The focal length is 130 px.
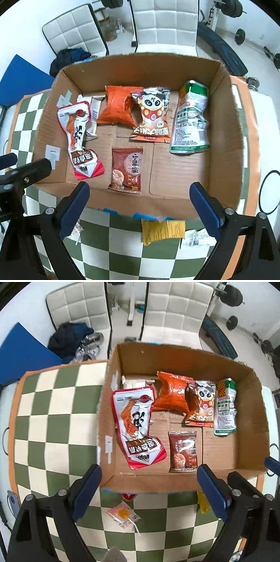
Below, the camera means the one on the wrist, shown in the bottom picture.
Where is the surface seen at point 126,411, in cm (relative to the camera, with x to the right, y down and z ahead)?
(-2.5, -2.0, 24.7)

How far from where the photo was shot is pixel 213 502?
69mm

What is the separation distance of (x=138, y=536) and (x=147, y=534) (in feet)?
0.076

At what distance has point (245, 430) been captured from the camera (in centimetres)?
26.0

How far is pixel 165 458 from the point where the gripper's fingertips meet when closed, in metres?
0.158

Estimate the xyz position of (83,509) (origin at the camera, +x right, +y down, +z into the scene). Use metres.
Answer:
(-0.041, 0.059, 0.070)

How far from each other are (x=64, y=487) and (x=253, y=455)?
1.553 feet

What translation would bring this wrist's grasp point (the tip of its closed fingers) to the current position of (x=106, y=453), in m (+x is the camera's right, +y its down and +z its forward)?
(-0.064, 0.011, 0.078)

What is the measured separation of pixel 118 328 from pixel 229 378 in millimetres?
1467

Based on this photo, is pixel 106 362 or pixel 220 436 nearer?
pixel 220 436

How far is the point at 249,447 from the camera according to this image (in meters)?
0.244

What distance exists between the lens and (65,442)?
11.22 inches

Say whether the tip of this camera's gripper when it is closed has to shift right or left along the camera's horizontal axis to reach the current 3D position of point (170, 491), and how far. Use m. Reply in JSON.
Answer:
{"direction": "right", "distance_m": 0.033}

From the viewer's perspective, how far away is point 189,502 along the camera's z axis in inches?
10.36

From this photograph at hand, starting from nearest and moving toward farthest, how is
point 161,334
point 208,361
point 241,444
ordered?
point 208,361, point 241,444, point 161,334

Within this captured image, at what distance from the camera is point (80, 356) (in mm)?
662

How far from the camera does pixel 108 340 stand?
70.2 cm

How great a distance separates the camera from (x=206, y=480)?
0.086 metres

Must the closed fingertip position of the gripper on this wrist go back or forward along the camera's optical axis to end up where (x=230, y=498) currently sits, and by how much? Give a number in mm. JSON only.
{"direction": "back", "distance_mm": 70}

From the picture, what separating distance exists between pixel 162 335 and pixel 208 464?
801 millimetres

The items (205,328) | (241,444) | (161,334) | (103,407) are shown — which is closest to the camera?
(103,407)

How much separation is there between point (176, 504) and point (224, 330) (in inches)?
90.01

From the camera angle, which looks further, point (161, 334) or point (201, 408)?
point (161, 334)

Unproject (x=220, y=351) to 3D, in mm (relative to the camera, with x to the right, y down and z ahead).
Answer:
(871, -807, 1117)

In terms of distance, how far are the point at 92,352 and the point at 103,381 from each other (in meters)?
0.505

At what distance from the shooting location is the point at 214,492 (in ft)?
0.233

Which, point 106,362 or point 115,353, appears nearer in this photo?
point 115,353
